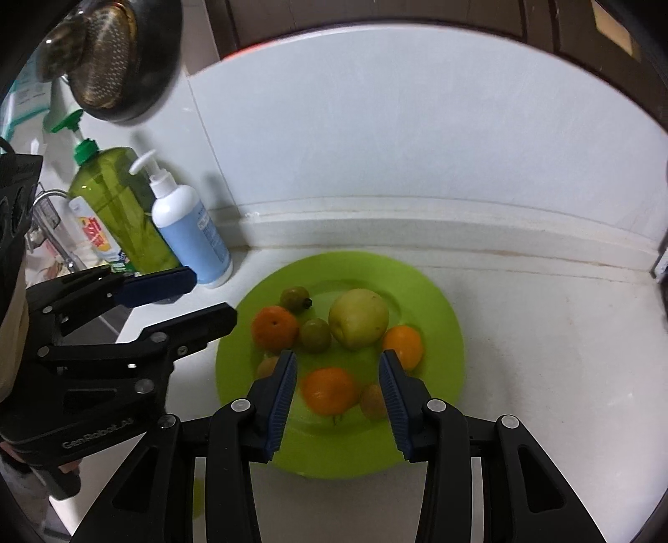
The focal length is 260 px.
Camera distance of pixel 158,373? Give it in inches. 3.0 inches
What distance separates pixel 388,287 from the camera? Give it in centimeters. 25.1 centimeters
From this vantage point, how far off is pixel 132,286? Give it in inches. 4.7 inches
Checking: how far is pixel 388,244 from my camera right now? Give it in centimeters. 30.2 centimeters
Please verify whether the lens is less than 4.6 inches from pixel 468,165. nope
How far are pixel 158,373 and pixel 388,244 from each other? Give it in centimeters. 27.3 centimeters
